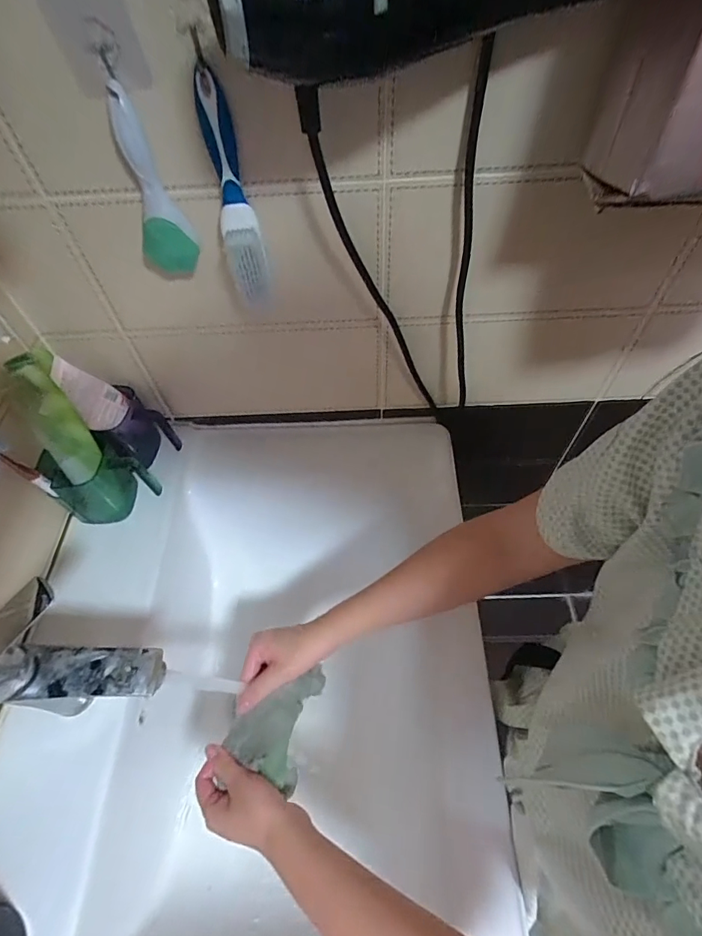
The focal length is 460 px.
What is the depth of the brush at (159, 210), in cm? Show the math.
Edges: (116, 79), (168, 275)
Real span across the view ≈ 17.4 cm
Span in the image = √((168 - 116)² + (275 - 79)²) = 203 px
Depth = focal length × real span / span in the image = 460 × 17.4 / 203 = 39.4 cm
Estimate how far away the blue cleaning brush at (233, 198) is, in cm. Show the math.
Edges: (196, 60), (257, 303)
Real span across the view ≈ 21.4 cm
Span in the image = √((257 - 196)² + (303 - 60)²) = 251 px
Depth = focal length × real span / span in the image = 460 × 21.4 / 251 = 39.2 cm
